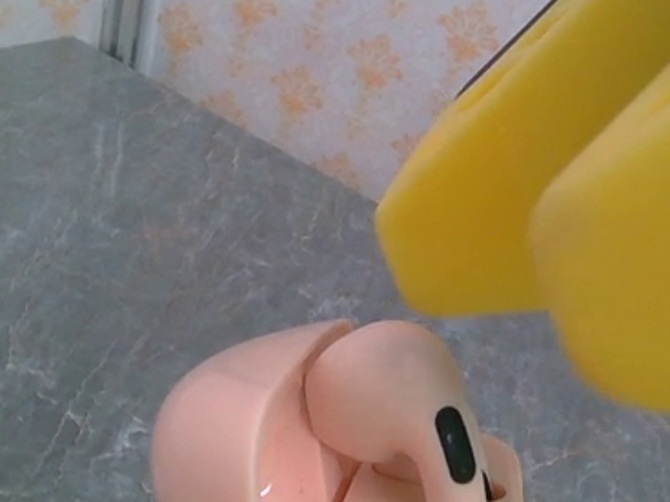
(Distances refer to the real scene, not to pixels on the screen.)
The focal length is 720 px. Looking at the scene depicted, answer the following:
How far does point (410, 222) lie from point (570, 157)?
0.92 inches

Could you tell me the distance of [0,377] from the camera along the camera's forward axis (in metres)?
0.383

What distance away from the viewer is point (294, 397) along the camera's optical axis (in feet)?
0.239

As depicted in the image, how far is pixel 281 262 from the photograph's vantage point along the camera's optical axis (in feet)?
1.779

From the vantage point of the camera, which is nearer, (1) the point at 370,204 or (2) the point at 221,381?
(2) the point at 221,381

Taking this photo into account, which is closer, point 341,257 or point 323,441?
point 323,441

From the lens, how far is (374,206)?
2.151 ft

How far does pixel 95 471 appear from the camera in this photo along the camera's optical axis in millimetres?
351

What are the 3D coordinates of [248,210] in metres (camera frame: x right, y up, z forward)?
(-0.068, 0.032, 0.589)

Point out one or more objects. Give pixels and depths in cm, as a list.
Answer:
- pink earbud (395, 401): 7.0 cm

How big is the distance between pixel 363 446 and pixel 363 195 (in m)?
0.601

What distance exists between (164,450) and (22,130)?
0.577 m

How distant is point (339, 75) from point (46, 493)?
484 millimetres

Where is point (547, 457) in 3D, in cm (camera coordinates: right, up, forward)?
(13.9, -13.6, 45.1)

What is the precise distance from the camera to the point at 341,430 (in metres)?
0.073

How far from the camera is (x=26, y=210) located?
0.504 metres

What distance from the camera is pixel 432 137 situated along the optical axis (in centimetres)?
9.8

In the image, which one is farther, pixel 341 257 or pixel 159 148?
pixel 159 148
